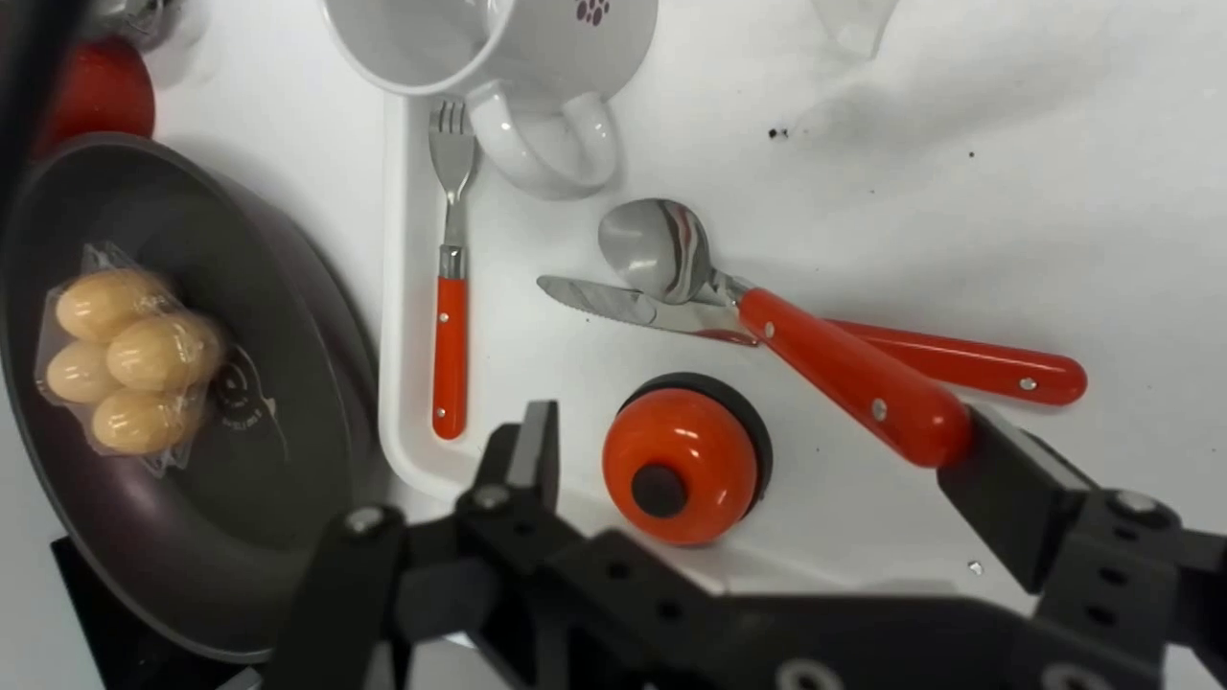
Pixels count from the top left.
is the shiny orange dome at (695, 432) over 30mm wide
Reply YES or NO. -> YES
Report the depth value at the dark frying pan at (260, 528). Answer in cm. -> It's about 47.2cm away.
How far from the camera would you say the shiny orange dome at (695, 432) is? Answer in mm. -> Depth: 271mm.
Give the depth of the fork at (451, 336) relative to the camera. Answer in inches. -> 14.0in or so.
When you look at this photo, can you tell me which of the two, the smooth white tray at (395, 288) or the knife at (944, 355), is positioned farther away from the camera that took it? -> That's the smooth white tray.
